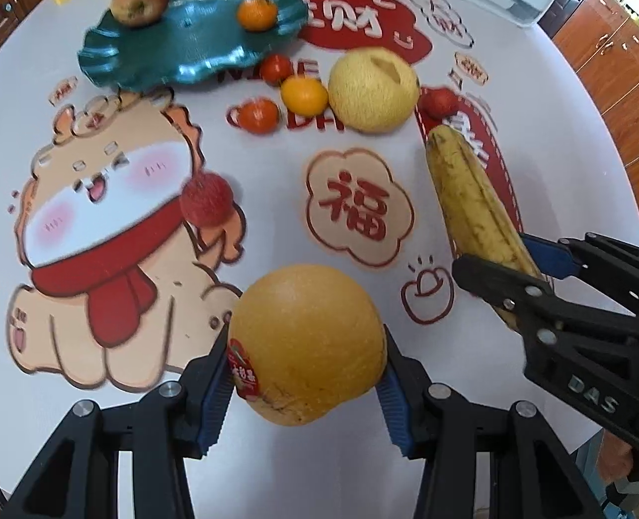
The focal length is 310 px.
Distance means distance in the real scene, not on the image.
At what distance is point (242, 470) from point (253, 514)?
3.8 centimetres

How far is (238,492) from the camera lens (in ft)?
0.50

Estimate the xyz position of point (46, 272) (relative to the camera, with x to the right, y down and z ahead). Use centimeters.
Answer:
(-20.1, 1.1, 15.9)

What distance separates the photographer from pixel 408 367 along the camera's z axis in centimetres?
8.8

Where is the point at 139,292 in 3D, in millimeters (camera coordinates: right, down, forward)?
(-115, 22, 172)

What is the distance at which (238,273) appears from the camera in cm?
18.6

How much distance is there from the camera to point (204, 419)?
6.7 centimetres

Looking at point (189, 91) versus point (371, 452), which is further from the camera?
point (189, 91)

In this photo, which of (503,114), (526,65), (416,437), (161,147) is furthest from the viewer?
(526,65)

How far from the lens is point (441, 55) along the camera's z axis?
0.935 feet

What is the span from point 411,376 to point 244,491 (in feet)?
0.51

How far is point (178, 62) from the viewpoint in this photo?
0.700ft

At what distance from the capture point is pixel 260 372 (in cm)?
7.7

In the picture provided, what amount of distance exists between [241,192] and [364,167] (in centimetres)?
9.3

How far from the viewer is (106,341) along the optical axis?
15.9 cm

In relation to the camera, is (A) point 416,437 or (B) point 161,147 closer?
(A) point 416,437

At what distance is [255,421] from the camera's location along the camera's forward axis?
0.17 metres

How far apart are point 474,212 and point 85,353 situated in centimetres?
25.2

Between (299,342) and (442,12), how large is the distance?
510mm

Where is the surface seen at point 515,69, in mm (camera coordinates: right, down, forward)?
(298, -278, 320)

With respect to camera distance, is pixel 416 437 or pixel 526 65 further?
pixel 526 65

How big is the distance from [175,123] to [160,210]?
0.251 ft

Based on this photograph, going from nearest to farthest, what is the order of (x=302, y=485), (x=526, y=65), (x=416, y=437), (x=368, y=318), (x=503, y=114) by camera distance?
(x=416, y=437)
(x=368, y=318)
(x=302, y=485)
(x=503, y=114)
(x=526, y=65)
